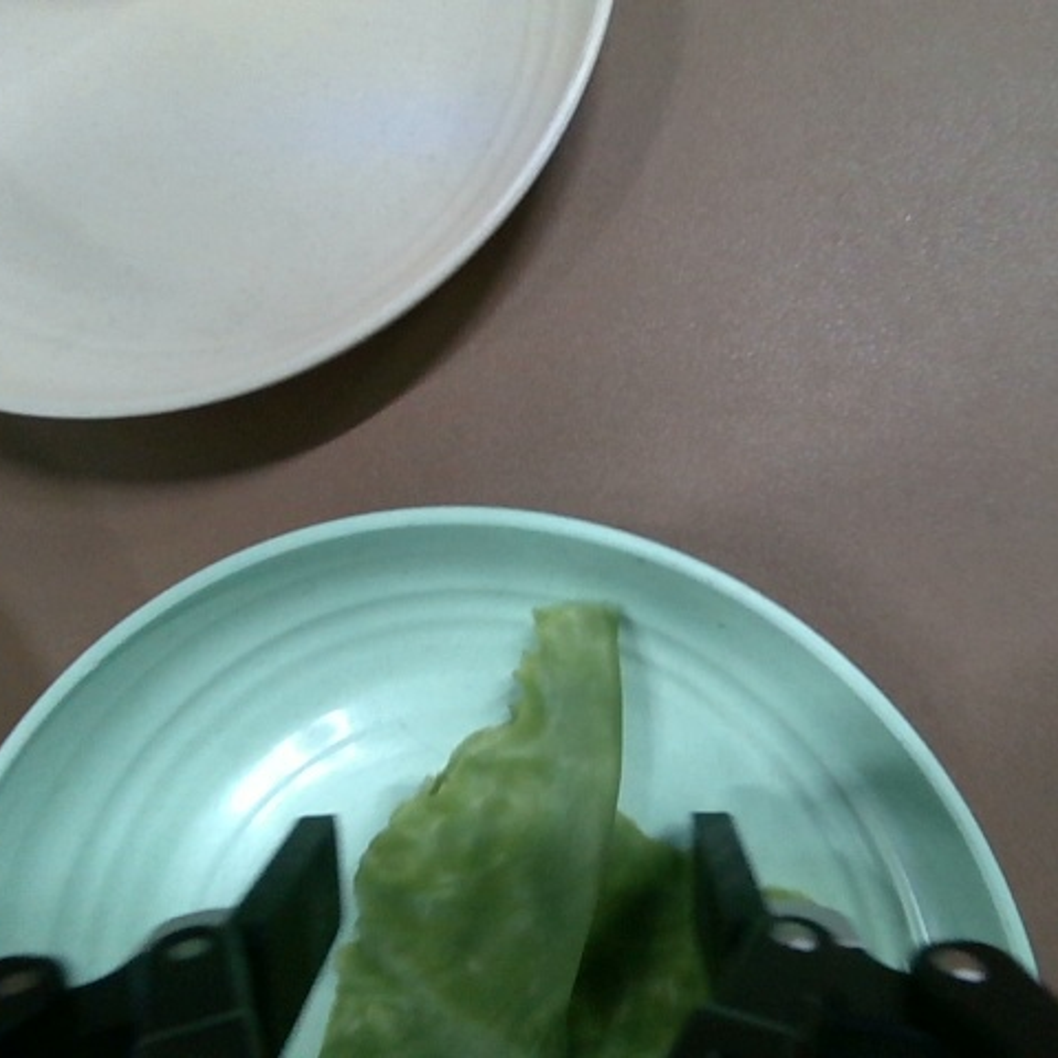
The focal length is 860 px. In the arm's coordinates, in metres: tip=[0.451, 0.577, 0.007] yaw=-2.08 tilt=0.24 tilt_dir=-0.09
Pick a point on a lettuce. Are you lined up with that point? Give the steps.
Lettuce: at (501, 871)
Going straight down, the gripper lands at: (515, 842)
Error right in the image ≈ 0.001 m
Error up in the image ≈ 0.000 m
Image right, in the arm's axes = (cos(yaw), sin(yaw)) = (cos(-2.08), sin(-2.08)) = (-0.487, -0.873)
Image up, in the arm's axes = (-sin(yaw), cos(yaw)) = (0.873, -0.487)
Move = error right × image right + error up × image up = 0.001 × (-0.487, -0.873) + 0.000 × (0.873, -0.487) = (0.000, -0.001) m
Goal = tip + move = (0.451, 0.577) + (0.000, -0.001) = (0.451, 0.576) m
Distance to move = √(0.000² + (-0.001)²) = 0.001 m
Lined up (within 0.02 m)? 0.001 < 0.02, so yes
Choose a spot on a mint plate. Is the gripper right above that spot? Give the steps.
Mint plate: at (214, 706)
Going straight down, the gripper lands at: (515, 842)
Error right in the image ≈ -0.052 m
Error up in the image ≈ 0.028 m
Image right, in the arm's axes = (cos(yaw), sin(yaw)) = (cos(-2.08), sin(-2.08)) = (-0.487, -0.873)
Image up, in the arm's axes = (-sin(yaw), cos(yaw)) = (0.873, -0.487)
Move = error right × image right + error up × image up = -0.052 × (-0.487, -0.873) + 0.028 × (0.873, -0.487) = (0.050, 0.032) m
Goal = tip + move = (0.451, 0.577) + (0.050, 0.032) = (0.501, 0.609) m
Distance to move = √(0.050² + 0.032²) = 0.059 m
Lined up (within 0.02 m)? 0.059 ≥ 0.02, so no
